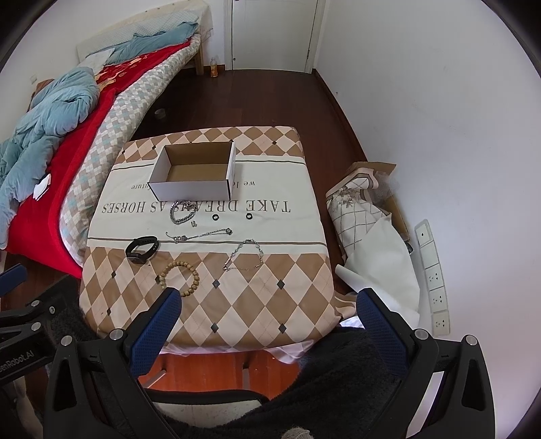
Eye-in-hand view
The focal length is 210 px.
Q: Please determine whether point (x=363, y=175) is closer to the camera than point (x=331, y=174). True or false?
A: True
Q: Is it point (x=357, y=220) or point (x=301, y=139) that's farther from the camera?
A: Point (x=301, y=139) is the farther one.
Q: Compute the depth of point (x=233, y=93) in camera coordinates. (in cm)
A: About 147.8 cm.
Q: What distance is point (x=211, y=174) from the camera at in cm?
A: Maybe 48.6 cm.
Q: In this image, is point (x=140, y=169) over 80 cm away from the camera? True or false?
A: False
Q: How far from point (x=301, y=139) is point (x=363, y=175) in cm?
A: I get 62.1 cm.
